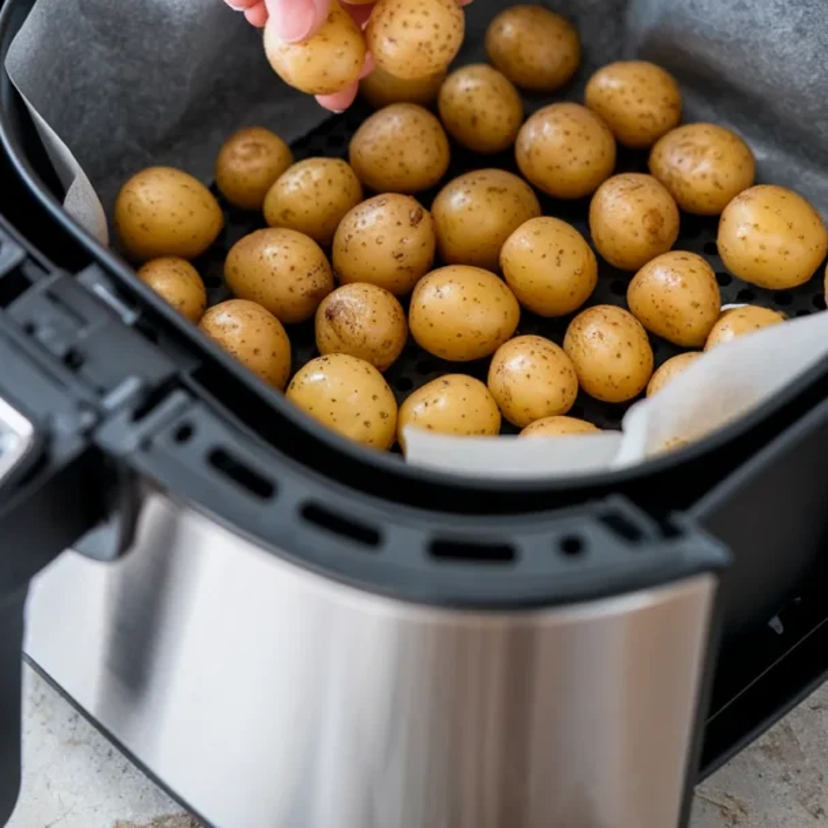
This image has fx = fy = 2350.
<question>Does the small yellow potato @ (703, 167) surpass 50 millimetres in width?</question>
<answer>No.</answer>
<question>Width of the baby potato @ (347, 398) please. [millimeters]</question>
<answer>Maybe 22 millimetres.</answer>
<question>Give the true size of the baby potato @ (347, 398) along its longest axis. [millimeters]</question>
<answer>Looks like 32 millimetres.</answer>
